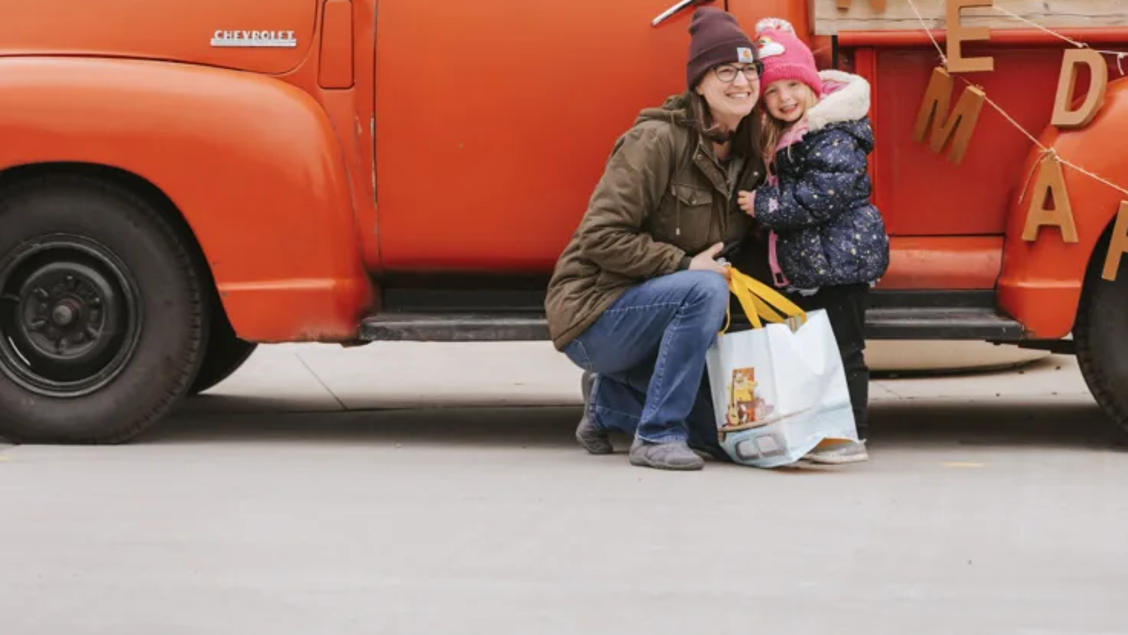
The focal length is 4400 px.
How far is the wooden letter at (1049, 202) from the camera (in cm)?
1280.6
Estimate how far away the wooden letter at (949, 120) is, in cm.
1302.3
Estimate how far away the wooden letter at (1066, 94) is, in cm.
1282.7
